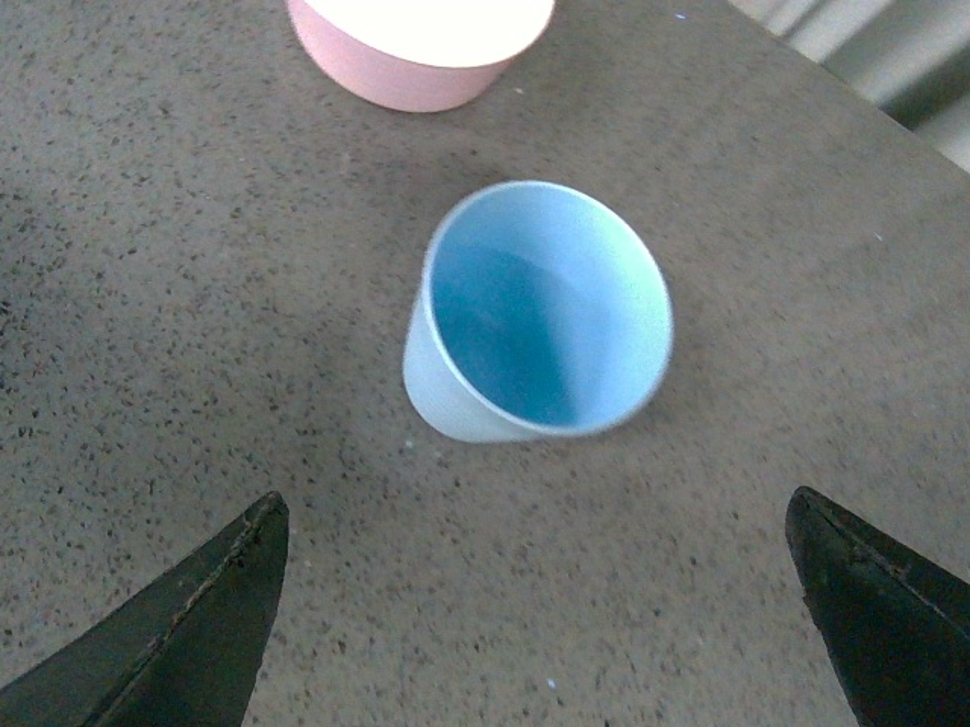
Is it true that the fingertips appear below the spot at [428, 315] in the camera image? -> Yes.
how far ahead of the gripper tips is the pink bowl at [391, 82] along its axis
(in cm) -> Approximately 19.5 centimeters.
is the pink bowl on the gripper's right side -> No.
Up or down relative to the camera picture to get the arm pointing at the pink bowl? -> Up.
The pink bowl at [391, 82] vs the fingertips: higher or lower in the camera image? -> Higher.
